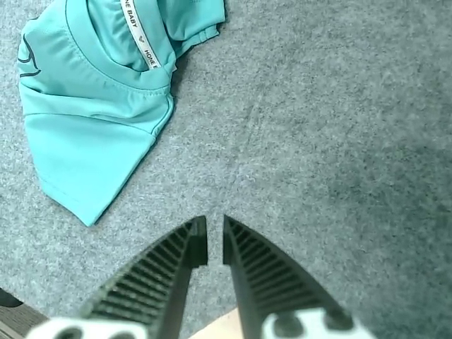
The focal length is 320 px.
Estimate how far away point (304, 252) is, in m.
0.245
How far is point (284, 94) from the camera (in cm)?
27.2
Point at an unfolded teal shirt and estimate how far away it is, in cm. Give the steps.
Position in the image: (92, 106)
Edge pixels: (21, 35), (167, 120)
Apparent span = sqrt((167 - 21)**2 + (120 - 35)**2) = 169 px
Physical span ~ 14.0 cm
Depth = focal length * physical span / apparent span = 320 * 14.0 / 169 = 26.5 cm
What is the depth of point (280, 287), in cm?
8.9
